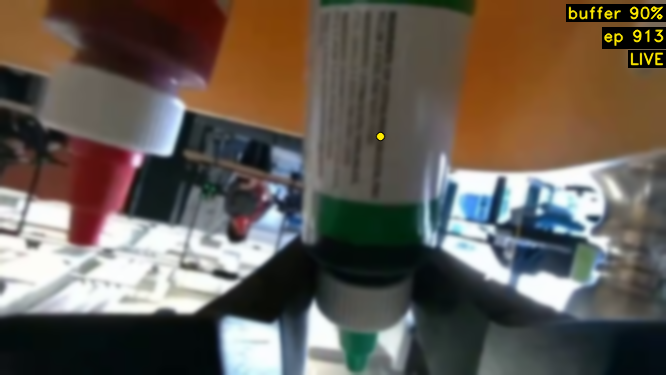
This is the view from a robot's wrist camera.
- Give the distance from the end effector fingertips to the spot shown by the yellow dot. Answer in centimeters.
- ~5.0cm
